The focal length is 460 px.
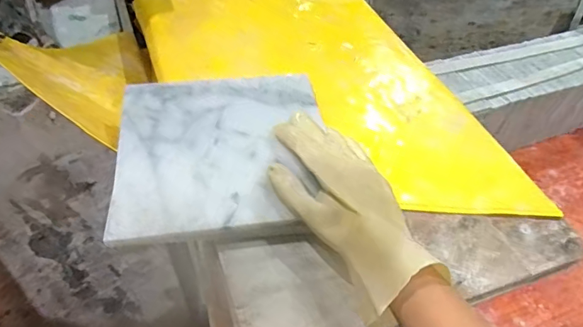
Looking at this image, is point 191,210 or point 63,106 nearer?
point 191,210

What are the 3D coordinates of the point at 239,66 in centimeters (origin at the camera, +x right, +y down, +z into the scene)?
(-6.4, -11.9, 56.4)

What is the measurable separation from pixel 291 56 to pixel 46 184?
0.430 meters

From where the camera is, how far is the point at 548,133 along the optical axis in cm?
128.8

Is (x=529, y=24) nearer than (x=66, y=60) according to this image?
No

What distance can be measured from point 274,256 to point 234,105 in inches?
6.93

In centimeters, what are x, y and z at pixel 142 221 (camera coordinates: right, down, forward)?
(-12.3, 4.8, 37.9)

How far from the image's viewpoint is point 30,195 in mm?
699

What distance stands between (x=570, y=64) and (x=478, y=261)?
1.053 meters

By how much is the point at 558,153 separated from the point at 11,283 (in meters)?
1.341

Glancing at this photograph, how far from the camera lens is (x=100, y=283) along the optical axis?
856mm

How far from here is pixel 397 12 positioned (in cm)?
163.0

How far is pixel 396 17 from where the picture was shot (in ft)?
5.369

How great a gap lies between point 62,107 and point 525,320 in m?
0.912

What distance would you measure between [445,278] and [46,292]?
730 mm

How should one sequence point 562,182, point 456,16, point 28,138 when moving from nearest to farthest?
point 28,138 < point 562,182 < point 456,16

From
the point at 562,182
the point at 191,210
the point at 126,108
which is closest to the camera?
the point at 191,210

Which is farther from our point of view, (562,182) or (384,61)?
(562,182)

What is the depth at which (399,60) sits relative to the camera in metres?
0.585

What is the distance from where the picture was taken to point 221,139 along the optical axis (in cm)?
44.6

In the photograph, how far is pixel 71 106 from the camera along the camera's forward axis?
0.512 m

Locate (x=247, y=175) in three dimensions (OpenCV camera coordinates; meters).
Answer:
(-0.039, 0.010, 0.414)

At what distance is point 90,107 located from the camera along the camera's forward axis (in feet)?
1.787
